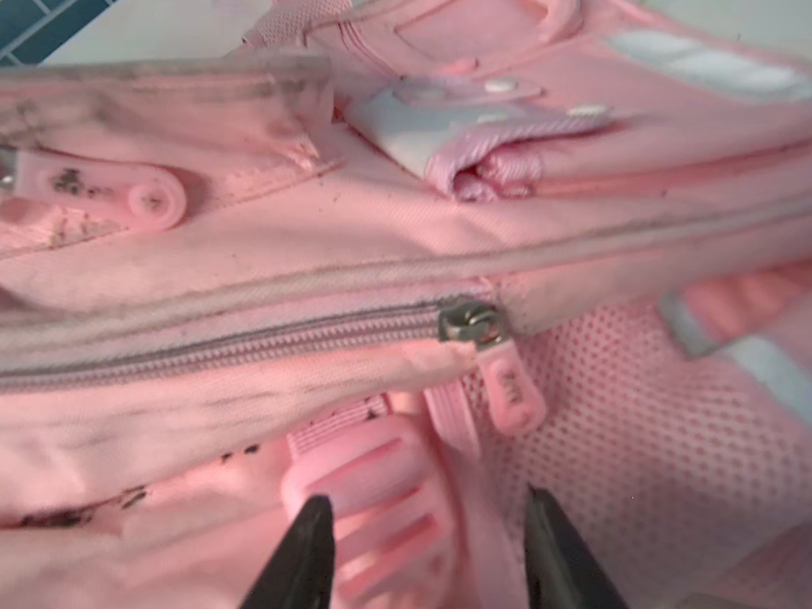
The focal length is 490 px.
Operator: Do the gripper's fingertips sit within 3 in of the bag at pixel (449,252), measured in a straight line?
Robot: Yes.
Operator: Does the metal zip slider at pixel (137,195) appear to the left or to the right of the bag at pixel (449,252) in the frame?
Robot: Left.
